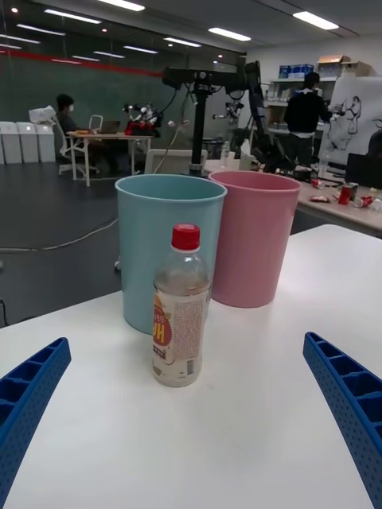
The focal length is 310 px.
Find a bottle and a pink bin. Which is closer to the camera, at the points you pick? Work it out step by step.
Bottle: pixel (180, 310), depth ≈ 35.4 cm
Pink bin: pixel (256, 235), depth ≈ 51.2 cm
Depths: 35.4 < 51.2
Closer to the camera: bottle
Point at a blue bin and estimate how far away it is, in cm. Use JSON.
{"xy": [159, 238], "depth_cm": 41.4}
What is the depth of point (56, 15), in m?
5.637
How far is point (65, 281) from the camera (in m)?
2.300
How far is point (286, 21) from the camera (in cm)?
575.4
